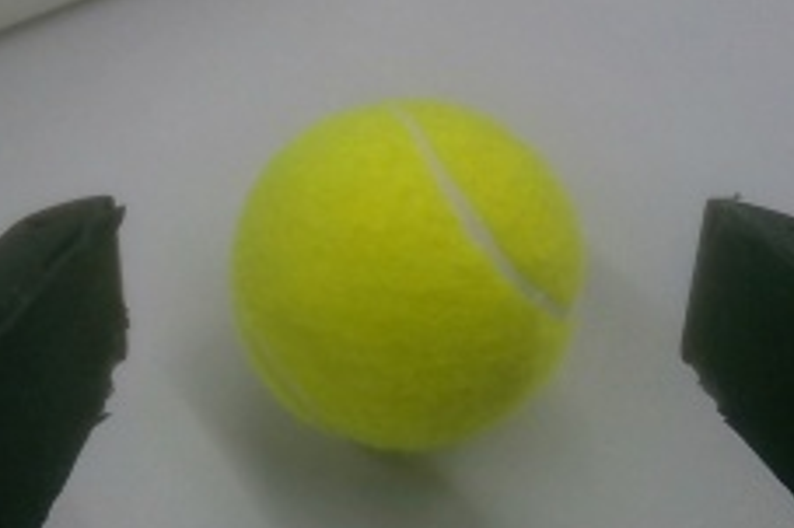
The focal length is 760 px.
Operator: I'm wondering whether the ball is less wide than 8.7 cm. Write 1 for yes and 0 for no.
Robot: 1
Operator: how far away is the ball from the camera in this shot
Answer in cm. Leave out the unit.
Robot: 11.9
